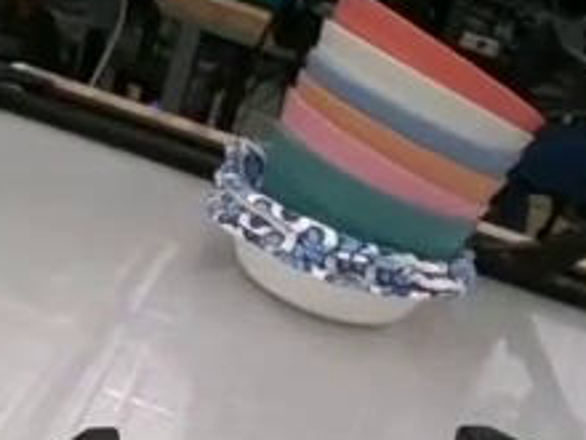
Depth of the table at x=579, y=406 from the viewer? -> ~58.0 centimeters
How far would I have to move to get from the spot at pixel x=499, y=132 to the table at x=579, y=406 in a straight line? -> ~19.6 centimeters
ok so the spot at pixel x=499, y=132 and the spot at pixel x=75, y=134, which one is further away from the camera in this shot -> The spot at pixel x=75, y=134
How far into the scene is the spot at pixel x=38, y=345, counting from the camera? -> ~41.9 centimeters
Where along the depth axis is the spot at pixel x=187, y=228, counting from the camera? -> ~66.2 centimeters
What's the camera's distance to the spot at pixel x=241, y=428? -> ~40.8 centimeters
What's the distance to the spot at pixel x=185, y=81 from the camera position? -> ~206.2 centimeters
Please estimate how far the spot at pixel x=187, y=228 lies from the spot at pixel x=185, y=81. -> ~144.8 centimeters
